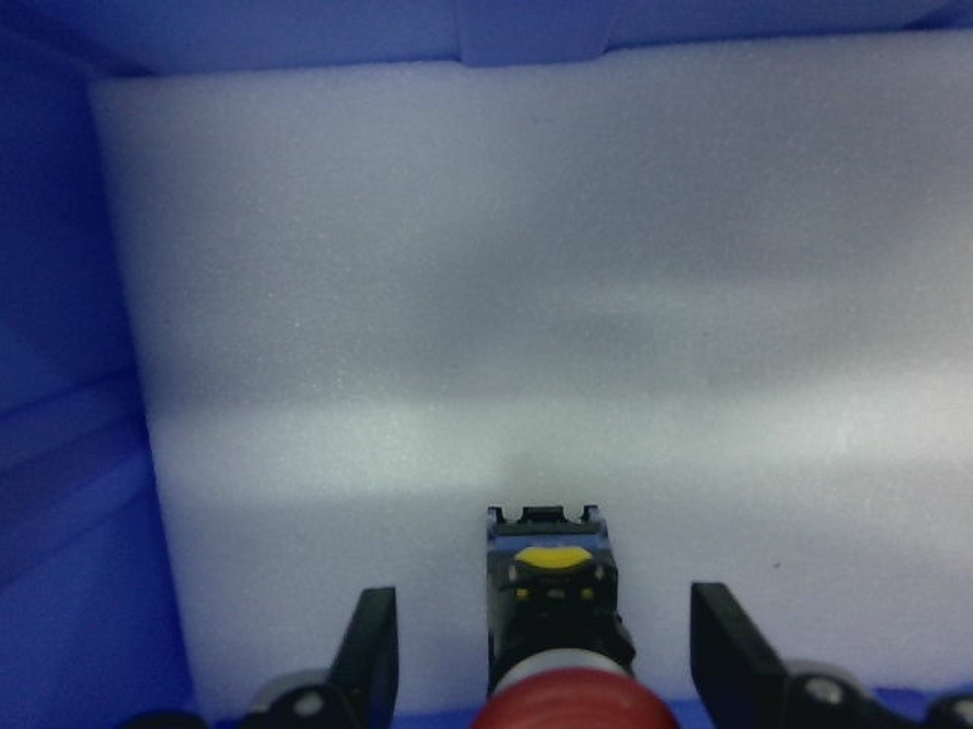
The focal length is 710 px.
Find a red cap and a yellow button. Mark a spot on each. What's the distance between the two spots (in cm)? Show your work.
Red cap: pixel (566, 697), depth ≈ 12.3 cm
Yellow button: pixel (545, 558), depth ≈ 17.1 cm
Offset in the image plane ≈ 1.2 cm
Depth offset = 17.1 - 12.3 = 4.8 cm
Total distance = √(offset in the image plane² + depth offset²) = √(1.2² + 4.8²) = 4.9 cm
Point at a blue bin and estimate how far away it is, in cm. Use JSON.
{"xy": [93, 656], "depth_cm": 17.9}
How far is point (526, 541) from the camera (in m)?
0.189
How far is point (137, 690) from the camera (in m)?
0.196
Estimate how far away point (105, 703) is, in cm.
18.3
